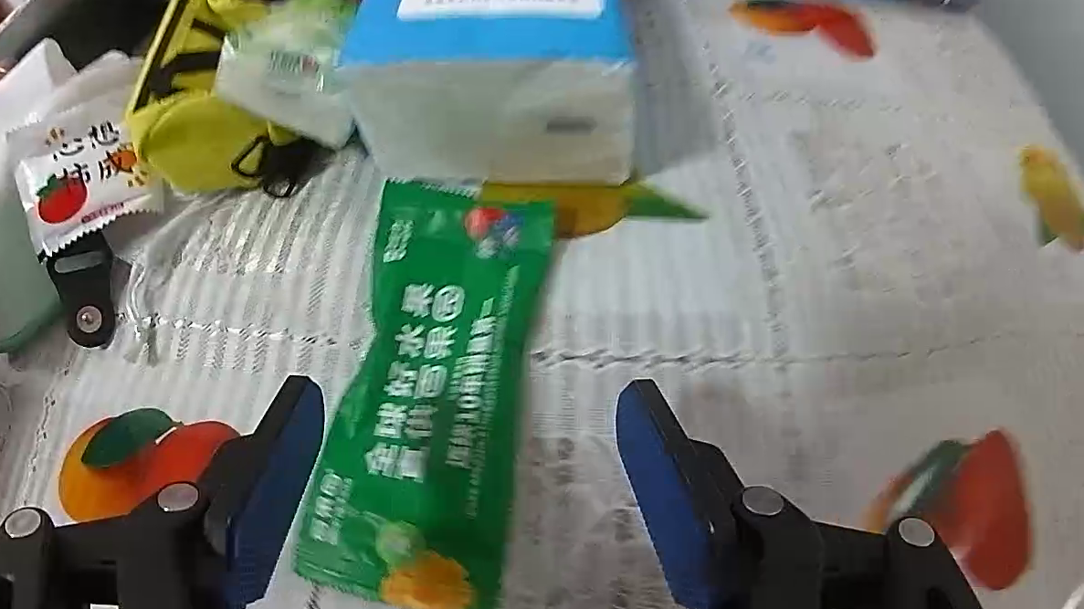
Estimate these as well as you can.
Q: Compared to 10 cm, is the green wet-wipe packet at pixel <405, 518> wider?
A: no
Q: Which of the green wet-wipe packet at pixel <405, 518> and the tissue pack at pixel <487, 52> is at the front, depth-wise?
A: the green wet-wipe packet
